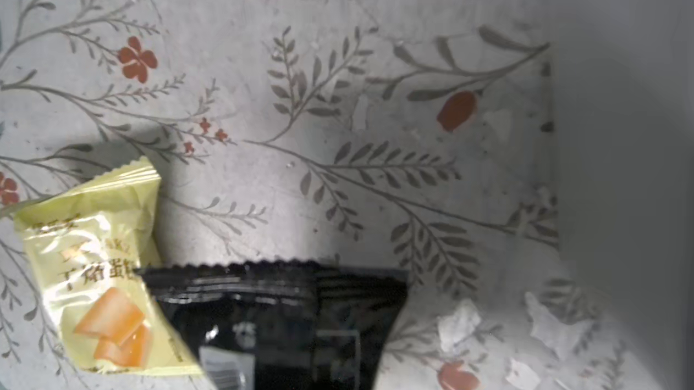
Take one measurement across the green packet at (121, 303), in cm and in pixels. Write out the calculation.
Physical size ≈ 7.0 cm
Edge pixels: (78, 186), (148, 374)
Apparent size = √((148 - 78)² + (374 - 186)²) = 201 px
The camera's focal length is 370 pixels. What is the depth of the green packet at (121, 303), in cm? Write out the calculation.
Distance = focal length · physical size / apparent size = 370 · 7.0 / 201 = 12.9 cm
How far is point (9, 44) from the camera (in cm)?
13.8
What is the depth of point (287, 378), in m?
0.065
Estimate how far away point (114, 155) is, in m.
0.136
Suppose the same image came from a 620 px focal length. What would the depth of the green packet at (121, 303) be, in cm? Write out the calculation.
Distance = focal length · physical size / apparent size = 620 · 7.0 / 201 = 21.6 cm
